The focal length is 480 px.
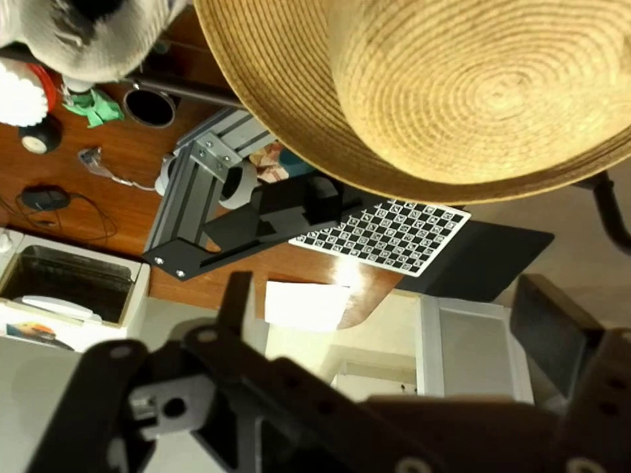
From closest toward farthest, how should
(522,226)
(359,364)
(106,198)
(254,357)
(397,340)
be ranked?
(254,357) < (106,198) < (522,226) < (397,340) < (359,364)

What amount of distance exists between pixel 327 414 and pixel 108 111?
81.7cm

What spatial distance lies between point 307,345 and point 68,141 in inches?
100.95

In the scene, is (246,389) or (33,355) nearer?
(246,389)

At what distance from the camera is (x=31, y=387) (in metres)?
2.191

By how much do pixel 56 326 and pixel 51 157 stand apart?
0.418 meters

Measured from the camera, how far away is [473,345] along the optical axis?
2728mm

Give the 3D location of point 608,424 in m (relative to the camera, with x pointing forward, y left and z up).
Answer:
(0.082, -0.048, -0.031)

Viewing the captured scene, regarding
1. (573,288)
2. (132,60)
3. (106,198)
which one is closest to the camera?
(132,60)

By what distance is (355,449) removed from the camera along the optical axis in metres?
0.073

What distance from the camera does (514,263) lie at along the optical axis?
2367 mm

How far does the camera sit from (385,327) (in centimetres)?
313.0

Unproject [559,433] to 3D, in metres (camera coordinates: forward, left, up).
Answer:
(0.079, -0.039, -0.031)

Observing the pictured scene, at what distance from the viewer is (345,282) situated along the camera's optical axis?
1233 mm

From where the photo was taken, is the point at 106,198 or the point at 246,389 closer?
the point at 246,389

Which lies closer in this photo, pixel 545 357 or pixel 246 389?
pixel 246 389

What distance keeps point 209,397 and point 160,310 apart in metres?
2.563

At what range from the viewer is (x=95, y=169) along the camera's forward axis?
93.3 cm

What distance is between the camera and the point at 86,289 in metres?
1.242

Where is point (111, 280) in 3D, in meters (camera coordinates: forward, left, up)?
(1.256, 0.543, -0.118)

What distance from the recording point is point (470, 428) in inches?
3.52

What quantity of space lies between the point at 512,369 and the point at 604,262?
0.778m

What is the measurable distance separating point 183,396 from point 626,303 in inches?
115.07
